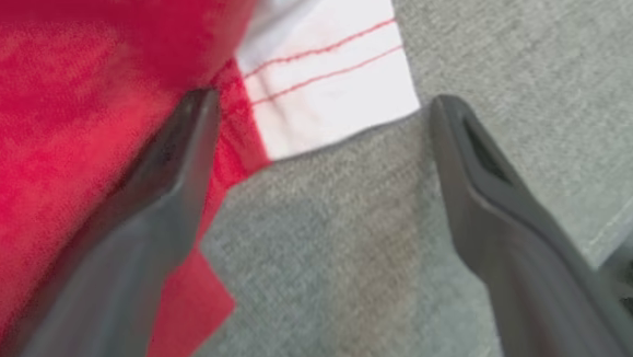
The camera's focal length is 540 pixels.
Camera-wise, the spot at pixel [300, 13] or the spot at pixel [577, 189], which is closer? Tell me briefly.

Going with the spot at pixel [300, 13].

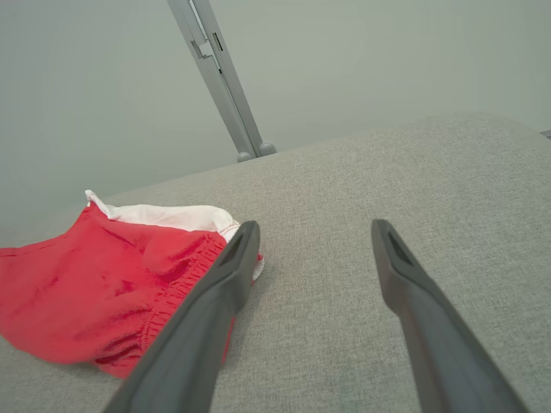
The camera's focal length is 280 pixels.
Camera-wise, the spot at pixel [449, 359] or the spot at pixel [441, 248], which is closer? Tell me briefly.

Going with the spot at pixel [449, 359].

